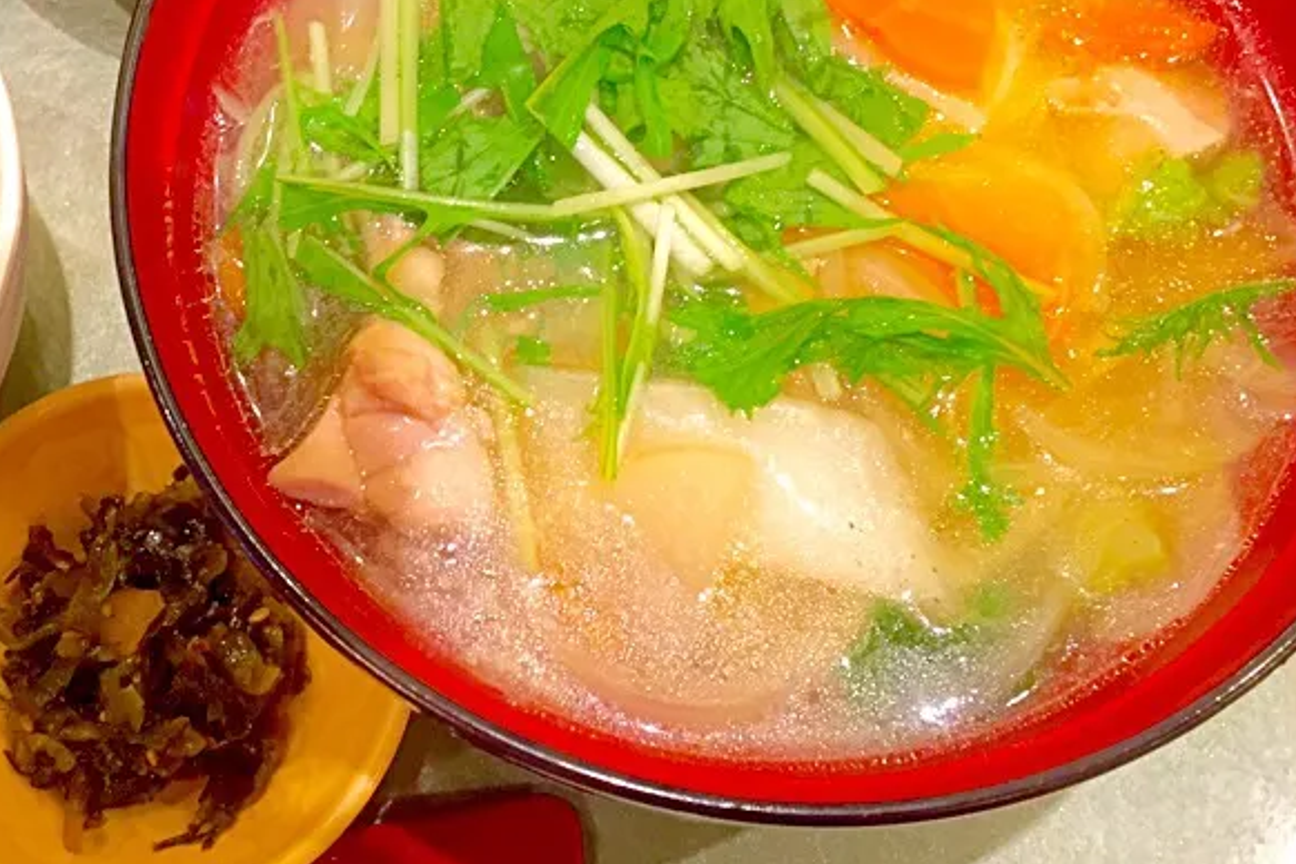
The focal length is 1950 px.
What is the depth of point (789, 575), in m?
0.279
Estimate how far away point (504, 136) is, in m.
0.290
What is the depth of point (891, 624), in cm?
27.7
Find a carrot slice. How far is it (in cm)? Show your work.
Location: (1009, 212)
Endpoints: (911, 170), (1103, 254)
Span in pixels = √((1103 - 911)² + (254 - 170)²) = 210 px
True span ≈ 3.1 cm
Depth = focal length · true span / span in pixels = 1950 · 3.1 / 210 = 28.8 cm
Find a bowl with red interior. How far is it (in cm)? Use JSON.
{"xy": [793, 208], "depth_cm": 28.5}
